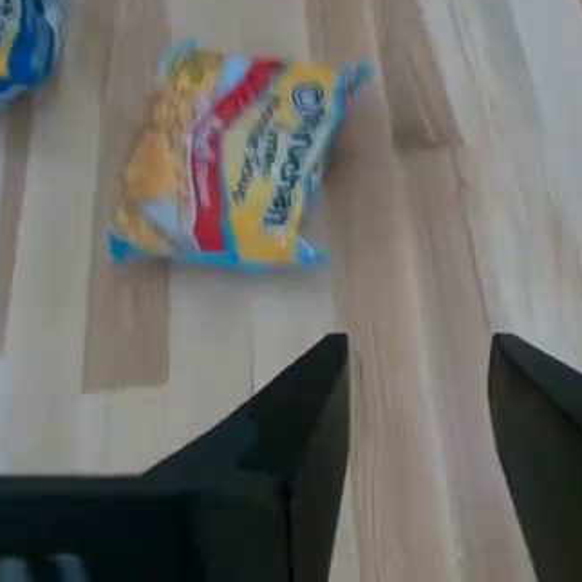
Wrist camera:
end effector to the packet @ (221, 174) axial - 200 millimetres
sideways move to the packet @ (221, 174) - Left: 84 millimetres
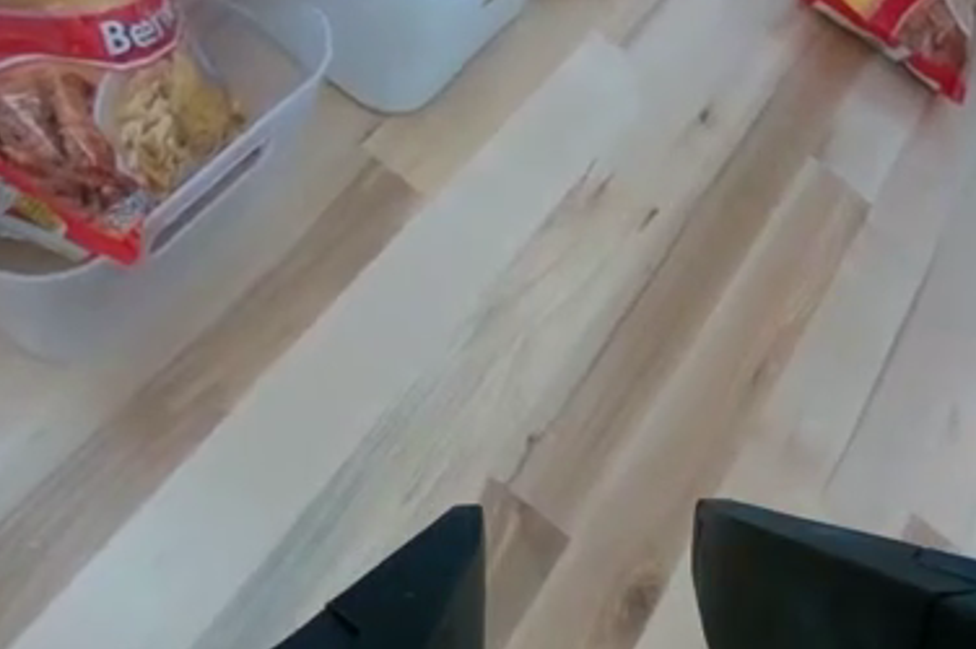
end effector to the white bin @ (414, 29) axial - 253 millimetres
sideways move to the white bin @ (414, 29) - Left: 48 millimetres
